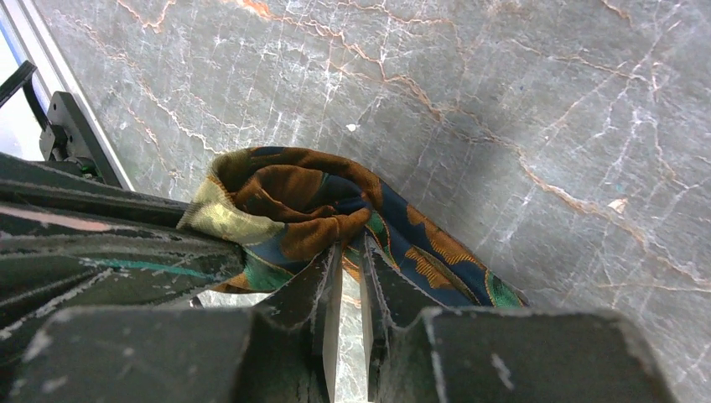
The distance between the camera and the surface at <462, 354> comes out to 3.2 cm.
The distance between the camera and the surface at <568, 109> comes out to 12.1 cm.
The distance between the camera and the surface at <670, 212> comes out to 10.9 cm.
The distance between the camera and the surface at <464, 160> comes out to 14.1 cm.
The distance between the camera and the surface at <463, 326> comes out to 3.3 cm.
